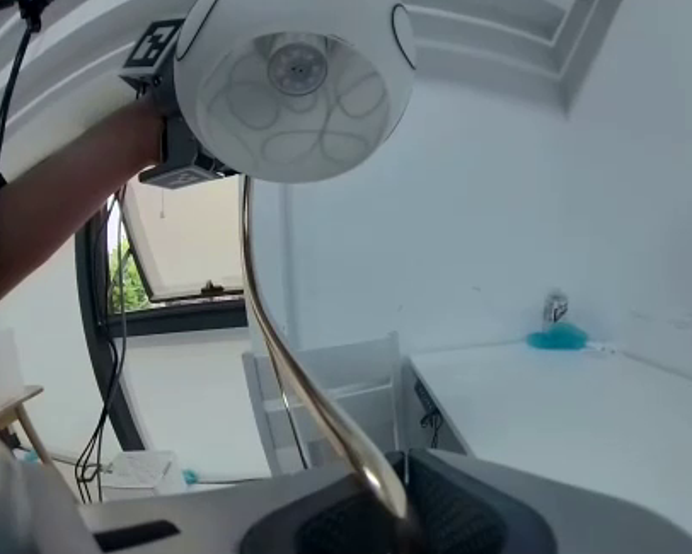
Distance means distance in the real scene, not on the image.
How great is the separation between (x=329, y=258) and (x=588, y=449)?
0.68 meters

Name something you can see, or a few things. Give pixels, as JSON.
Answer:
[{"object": "shade", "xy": [299, 67]}]

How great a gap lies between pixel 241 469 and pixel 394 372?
990 millimetres

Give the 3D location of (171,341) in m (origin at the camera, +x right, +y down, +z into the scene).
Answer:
(-0.743, 0.237, 1.000)

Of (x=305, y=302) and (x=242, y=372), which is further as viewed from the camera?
(x=242, y=372)

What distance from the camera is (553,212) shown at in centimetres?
67.4

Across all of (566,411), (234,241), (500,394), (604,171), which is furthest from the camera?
(234,241)

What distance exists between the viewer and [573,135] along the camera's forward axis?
0.65 meters

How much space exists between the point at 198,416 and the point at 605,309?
161.4cm

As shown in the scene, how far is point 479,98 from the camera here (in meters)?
0.68

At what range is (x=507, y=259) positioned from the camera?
26.87 inches

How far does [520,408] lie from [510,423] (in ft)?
0.18

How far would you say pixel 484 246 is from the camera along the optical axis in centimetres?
68.5

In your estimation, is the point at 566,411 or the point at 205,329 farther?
the point at 205,329

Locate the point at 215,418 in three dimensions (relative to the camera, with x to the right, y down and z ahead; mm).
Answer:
(-600, 584, 998)

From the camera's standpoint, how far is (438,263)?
0.69 meters

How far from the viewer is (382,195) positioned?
0.70 metres

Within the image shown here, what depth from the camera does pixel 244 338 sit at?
3.195 feet
